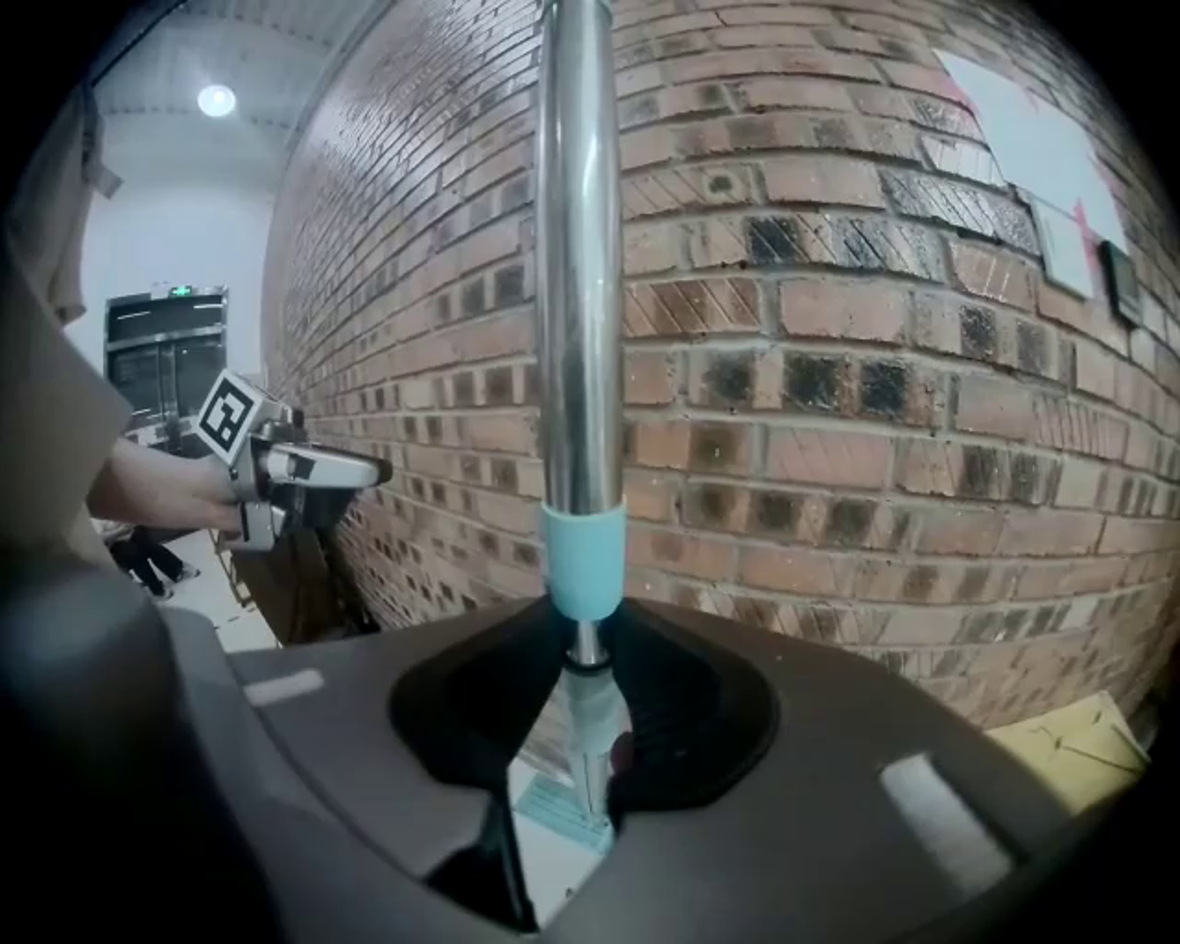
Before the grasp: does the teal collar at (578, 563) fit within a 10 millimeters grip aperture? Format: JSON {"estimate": false}
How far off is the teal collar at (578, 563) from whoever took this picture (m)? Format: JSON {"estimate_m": 0.082}
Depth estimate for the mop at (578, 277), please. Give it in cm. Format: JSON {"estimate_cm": 6.0}
